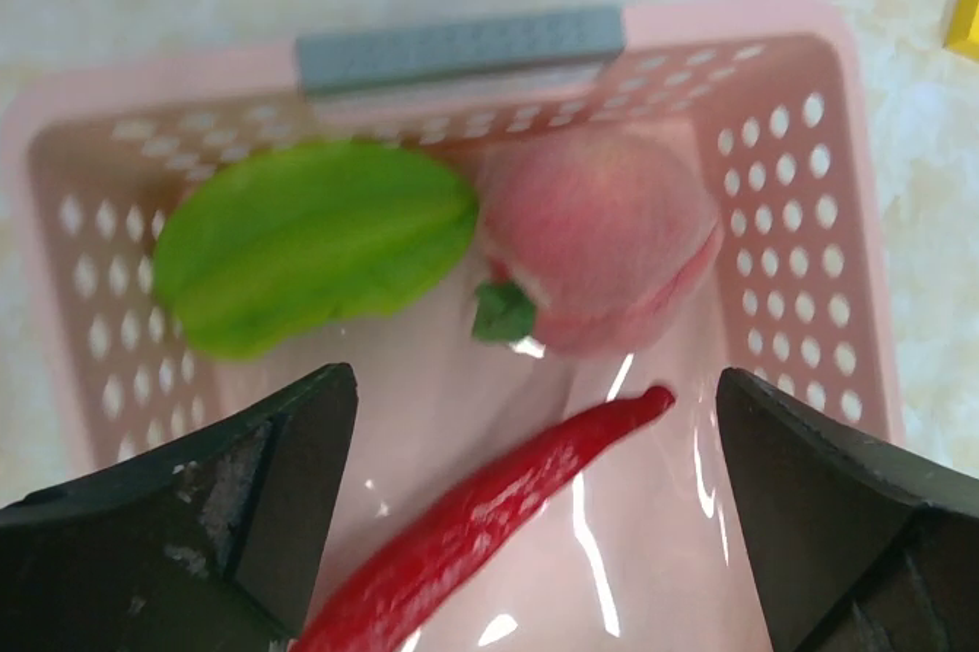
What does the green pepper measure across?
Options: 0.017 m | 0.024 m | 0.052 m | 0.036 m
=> 0.052 m
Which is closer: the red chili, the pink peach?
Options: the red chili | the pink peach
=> the pink peach
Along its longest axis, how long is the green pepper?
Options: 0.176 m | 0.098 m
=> 0.098 m
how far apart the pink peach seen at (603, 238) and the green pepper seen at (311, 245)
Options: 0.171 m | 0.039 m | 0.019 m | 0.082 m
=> 0.082 m
